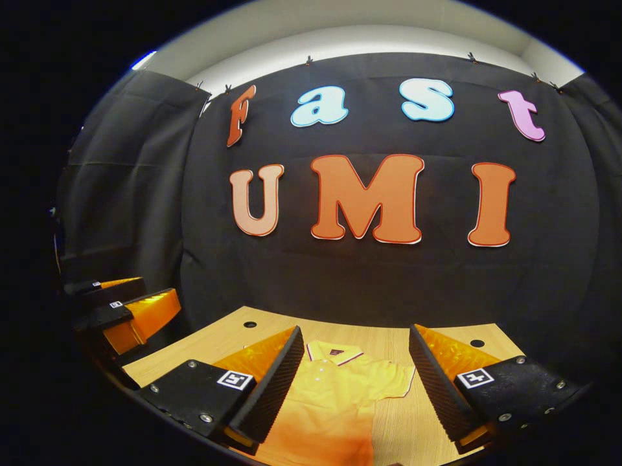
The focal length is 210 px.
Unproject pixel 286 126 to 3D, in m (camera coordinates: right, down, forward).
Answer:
(-0.111, -0.453, 0.694)

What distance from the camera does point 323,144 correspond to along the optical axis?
0.64 meters

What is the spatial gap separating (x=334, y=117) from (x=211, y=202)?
0.65 metres

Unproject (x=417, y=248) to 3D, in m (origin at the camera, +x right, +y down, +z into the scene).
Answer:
(0.319, 0.052, 0.567)

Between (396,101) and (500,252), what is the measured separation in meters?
0.66

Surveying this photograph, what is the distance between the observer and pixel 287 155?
70.2cm

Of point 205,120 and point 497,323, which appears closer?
point 497,323

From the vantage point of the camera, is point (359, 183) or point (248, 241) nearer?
point (359, 183)

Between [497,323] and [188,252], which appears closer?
[497,323]

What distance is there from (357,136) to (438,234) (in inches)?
17.19

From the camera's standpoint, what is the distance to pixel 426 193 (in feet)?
1.74

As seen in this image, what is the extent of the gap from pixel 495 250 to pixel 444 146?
0.41 metres

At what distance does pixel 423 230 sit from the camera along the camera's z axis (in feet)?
1.81

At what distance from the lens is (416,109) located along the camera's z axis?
499 millimetres

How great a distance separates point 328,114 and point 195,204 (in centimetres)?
69.7

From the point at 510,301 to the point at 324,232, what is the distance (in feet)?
2.43

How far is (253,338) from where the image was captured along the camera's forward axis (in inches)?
23.34

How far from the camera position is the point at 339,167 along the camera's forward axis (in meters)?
0.62

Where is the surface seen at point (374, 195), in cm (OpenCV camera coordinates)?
(18.7, -13.0, 59.1)

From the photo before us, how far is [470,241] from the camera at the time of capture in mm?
494

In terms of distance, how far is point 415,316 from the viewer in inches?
23.63
